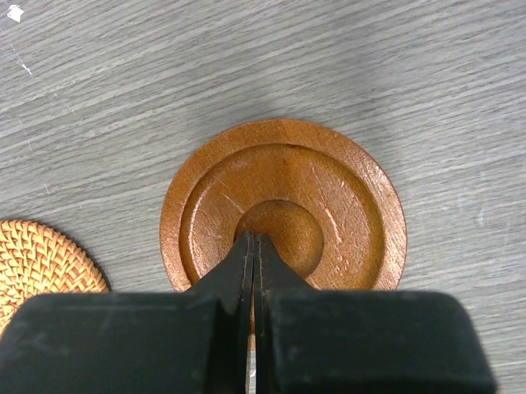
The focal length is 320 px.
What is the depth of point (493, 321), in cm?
14.7
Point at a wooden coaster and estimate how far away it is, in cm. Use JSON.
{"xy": [292, 180], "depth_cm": 14.1}
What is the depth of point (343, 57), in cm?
13.4
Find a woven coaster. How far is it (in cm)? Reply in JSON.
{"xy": [41, 262], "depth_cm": 16.6}
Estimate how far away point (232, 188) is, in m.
0.146
